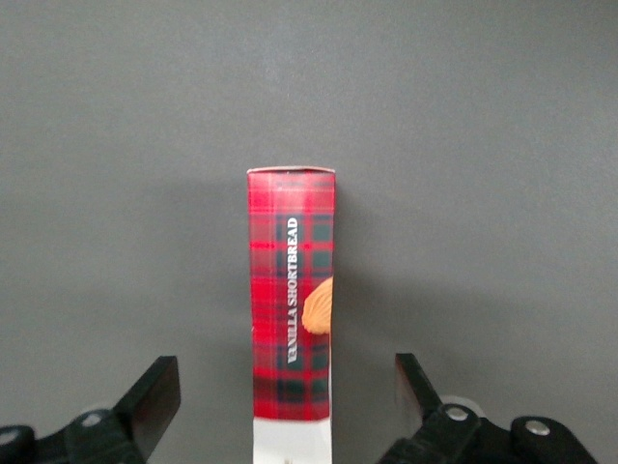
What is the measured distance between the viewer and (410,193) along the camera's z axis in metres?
0.27

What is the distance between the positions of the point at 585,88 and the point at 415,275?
0.18 meters

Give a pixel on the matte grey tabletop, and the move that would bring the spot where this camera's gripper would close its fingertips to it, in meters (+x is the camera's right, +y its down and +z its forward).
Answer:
(502, 145), offset (0.148, -0.118, 0.102)

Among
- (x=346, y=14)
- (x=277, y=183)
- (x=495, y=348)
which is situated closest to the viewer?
(x=277, y=183)

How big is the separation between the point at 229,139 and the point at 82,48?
12.0 centimetres

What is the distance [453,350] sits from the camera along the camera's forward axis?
0.28 meters

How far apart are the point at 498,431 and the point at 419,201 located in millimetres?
188

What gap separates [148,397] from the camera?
12.0 centimetres

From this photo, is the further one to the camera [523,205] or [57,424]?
[57,424]

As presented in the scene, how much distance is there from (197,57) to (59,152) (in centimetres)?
12.2

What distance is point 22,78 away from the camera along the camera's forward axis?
26.4 cm

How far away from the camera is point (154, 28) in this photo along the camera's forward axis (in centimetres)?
25.9

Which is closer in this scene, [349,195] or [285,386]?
[285,386]

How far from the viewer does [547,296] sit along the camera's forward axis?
0.912 feet

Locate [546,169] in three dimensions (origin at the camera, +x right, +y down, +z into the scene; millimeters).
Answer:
(168, -48, 267)

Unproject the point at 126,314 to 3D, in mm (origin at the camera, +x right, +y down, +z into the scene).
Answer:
(-141, 59, 284)

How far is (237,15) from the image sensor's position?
0.844 ft

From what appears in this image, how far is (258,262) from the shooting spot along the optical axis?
17.4 cm
